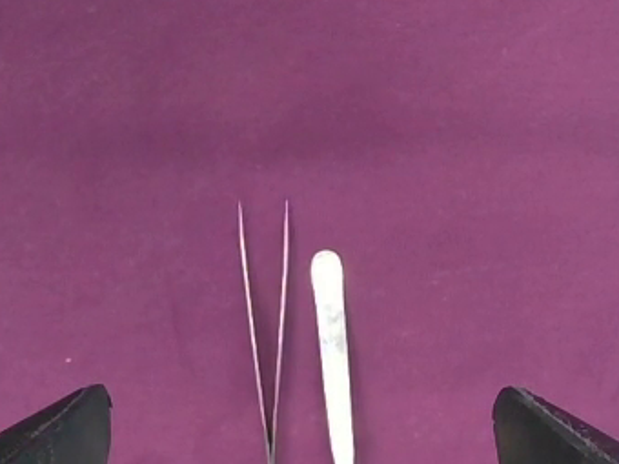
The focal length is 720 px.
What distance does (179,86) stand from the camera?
9.09 inches

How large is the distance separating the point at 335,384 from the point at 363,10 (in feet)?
0.430

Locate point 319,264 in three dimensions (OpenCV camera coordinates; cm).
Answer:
(0.3, 1.2, 25.3)

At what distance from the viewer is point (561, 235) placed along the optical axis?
0.820 feet

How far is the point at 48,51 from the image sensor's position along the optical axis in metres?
0.226

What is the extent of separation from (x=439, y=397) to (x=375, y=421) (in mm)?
27

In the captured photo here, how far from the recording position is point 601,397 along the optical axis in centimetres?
27.3

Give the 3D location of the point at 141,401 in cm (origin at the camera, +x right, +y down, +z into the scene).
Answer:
(-6.6, 6.6, 27.3)

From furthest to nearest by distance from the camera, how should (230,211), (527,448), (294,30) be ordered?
1. (230,211)
2. (294,30)
3. (527,448)

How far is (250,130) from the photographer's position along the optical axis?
23.6 centimetres

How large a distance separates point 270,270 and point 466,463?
116 millimetres

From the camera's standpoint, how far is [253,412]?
275mm

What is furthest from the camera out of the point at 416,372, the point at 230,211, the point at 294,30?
the point at 416,372

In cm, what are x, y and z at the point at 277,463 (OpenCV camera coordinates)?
(-1.3, 9.4, 28.3)

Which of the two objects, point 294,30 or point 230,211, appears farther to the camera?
point 230,211

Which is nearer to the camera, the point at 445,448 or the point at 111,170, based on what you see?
the point at 111,170

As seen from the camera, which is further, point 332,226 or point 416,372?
point 416,372

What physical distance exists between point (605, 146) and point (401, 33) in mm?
77

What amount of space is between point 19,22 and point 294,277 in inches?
4.65

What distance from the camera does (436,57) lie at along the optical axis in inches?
9.02

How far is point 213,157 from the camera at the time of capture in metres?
0.239

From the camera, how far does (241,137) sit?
0.237 m

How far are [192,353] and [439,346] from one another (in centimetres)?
9.3
